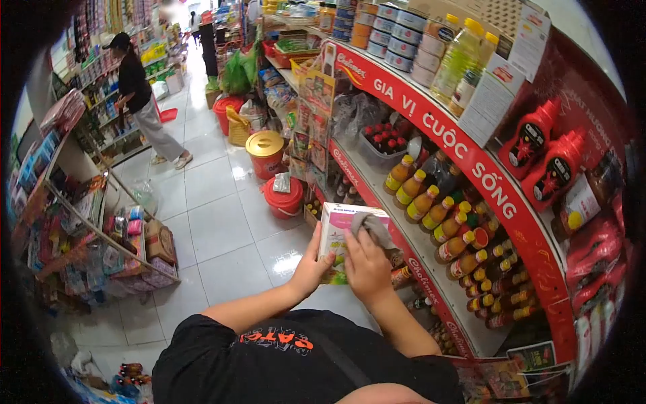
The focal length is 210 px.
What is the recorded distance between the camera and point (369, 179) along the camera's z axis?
2.319 feet

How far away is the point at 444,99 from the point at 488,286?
552 millimetres

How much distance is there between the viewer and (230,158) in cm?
197.4

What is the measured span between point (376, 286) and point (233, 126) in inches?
83.17

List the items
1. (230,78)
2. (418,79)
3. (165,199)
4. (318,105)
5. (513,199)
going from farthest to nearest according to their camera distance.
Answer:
1. (230,78)
2. (165,199)
3. (318,105)
4. (418,79)
5. (513,199)

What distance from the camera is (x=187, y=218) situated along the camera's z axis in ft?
4.93

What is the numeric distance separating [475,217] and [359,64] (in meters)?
0.56

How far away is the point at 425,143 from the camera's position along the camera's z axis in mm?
603

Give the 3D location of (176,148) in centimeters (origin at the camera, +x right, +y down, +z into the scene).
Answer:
(-160.6, -47.5, 178.5)

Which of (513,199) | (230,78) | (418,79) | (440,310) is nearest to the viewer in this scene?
(513,199)

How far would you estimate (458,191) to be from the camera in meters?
0.56

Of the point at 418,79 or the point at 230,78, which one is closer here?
the point at 418,79

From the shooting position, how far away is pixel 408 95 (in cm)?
40.0

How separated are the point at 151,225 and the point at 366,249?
58.68 inches

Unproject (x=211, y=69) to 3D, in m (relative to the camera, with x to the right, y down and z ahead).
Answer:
(-1.724, -1.873, 2.385)

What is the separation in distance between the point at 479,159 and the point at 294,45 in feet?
4.84

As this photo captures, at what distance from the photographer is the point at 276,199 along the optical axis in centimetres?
142.9

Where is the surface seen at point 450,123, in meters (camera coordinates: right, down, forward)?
(0.244, -0.132, 0.332)

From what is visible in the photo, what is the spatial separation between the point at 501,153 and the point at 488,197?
87mm

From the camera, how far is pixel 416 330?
11.36 inches

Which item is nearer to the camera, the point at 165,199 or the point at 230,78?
the point at 165,199

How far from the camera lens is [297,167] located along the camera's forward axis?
3.487 feet
